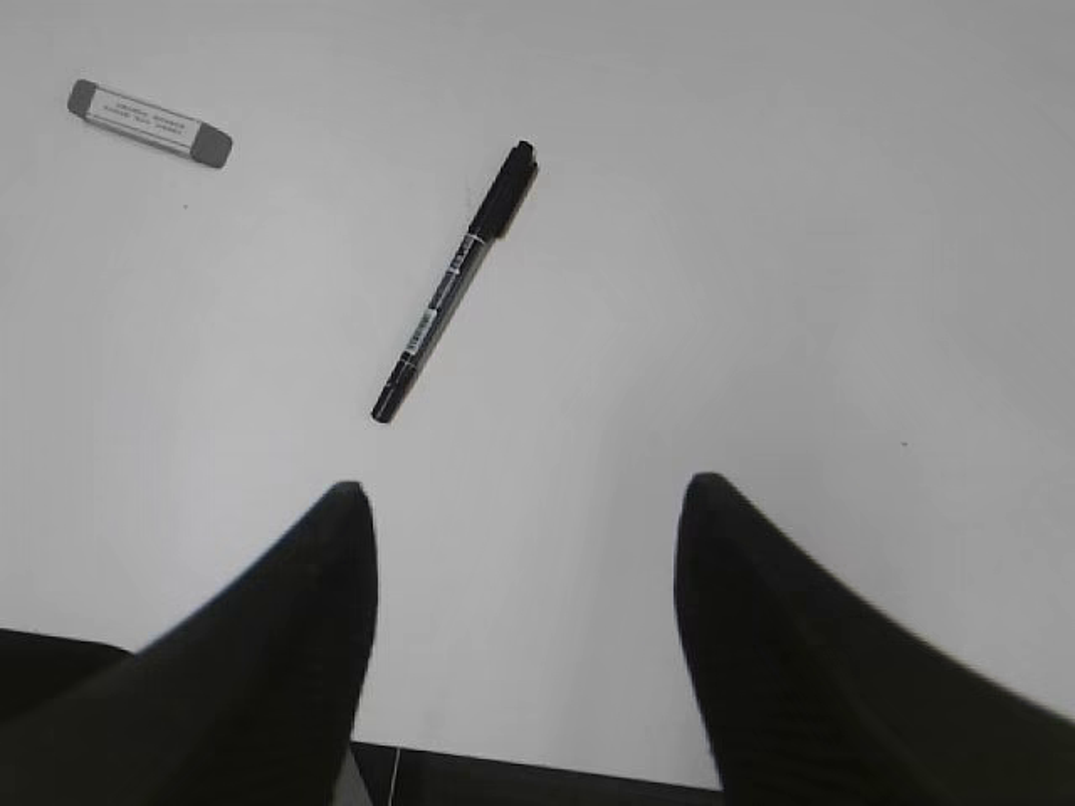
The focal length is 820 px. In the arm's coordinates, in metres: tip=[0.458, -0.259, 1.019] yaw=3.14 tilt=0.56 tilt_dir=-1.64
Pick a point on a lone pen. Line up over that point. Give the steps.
Lone pen: pixel (452, 281)
Spot straight below the gripper: (499, 502)
Offset right in the image ≈ -0.021 m
Offset up in the image ≈ 0.096 m
Image right, in the arm's axes = (cos(yaw), sin(yaw)) = (cos(3.14), sin(3.14)) = (-1.000, 0.002)
Image up, in the arm's axes = (-sin(yaw), cos(yaw)) = (-0.002, -1.000)
Move = offset right · image right + offset up · image up = -0.021 · (-1.000, 0.002) + 0.096 · (-0.002, -1.000) = (0.021, -0.096) m
New position = tip + move = (0.458, -0.259) + (0.021, -0.096) = (0.479, -0.355) m
Distance to move = √(0.021² + (-0.096)²) = 0.098 m
Already lined up (within 0.02 m)? 0.098 ≥ 0.02, so no
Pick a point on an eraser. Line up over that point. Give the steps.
Eraser: pixel (146, 121)
Spot straight below the gripper: (499, 502)
Offset right in the image ≈ -0.149 m
Offset up in the image ≈ 0.162 m
Image right, in the arm's axes = (cos(yaw), sin(yaw)) = (cos(3.14), sin(3.14)) = (-1.000, 0.002)
Image up, in the arm's axes = (-sin(yaw), cos(yaw)) = (-0.002, -1.000)
Move = offset right · image right + offset up · image up = -0.149 · (-1.000, 0.002) + 0.162 · (-0.002, -1.000) = (0.149, -0.162) m
New position = tip + move = (0.458, -0.259) + (0.149, -0.162) = (0.607, -0.421) m
Distance to move = √(0.149² + (-0.162)²) = 0.220 m
Already lined up (within 0.02 m)? 0.220 ≥ 0.02, so no
